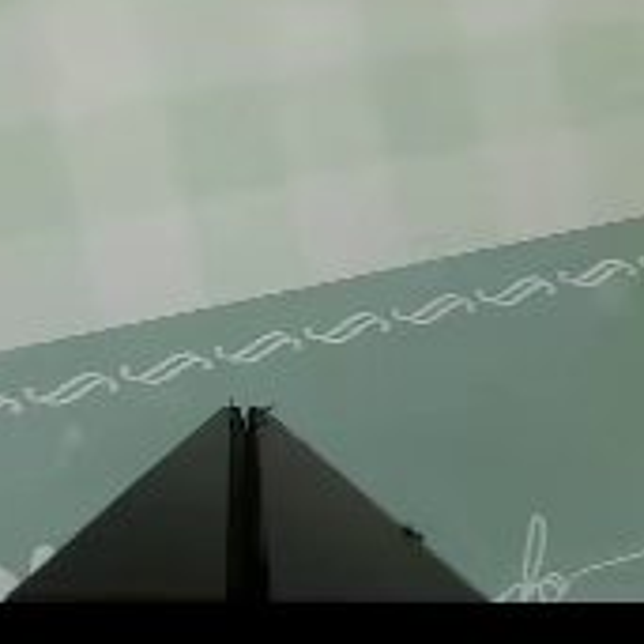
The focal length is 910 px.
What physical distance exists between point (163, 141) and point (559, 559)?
0.22 m

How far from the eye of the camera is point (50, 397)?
316 millimetres

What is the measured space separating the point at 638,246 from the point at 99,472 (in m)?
0.23

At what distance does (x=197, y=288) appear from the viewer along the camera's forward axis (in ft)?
1.07

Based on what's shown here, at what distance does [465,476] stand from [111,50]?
0.678ft

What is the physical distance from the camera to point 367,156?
0.34 m

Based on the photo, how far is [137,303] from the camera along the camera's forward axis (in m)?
0.32

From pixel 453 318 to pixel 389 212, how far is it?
0.05 meters

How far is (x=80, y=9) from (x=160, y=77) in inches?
1.42

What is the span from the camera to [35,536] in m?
0.32

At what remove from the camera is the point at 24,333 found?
31.3cm

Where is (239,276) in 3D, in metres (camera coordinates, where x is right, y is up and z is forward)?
(-0.030, 0.017, 0.330)

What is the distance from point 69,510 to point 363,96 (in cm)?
18.6

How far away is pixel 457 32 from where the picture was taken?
0.35 m

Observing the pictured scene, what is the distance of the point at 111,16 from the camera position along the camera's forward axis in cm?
31.6

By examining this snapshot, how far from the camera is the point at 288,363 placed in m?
0.34

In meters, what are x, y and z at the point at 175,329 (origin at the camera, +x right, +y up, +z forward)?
(-0.053, -0.003, 0.326)

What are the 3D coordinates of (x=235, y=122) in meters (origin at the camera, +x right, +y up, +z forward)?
(-0.032, 0.073, 0.328)
